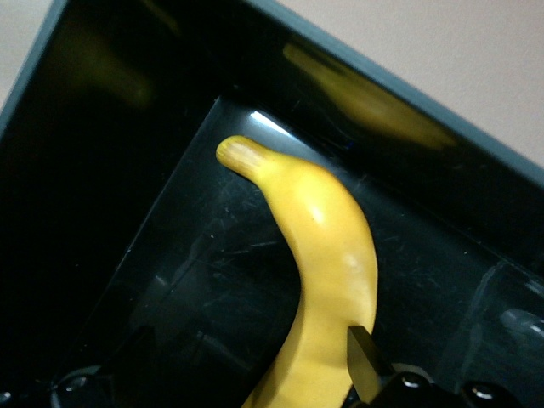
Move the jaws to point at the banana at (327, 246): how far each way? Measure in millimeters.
34 mm right, then 46 mm up
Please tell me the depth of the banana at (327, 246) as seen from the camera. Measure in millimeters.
148 mm
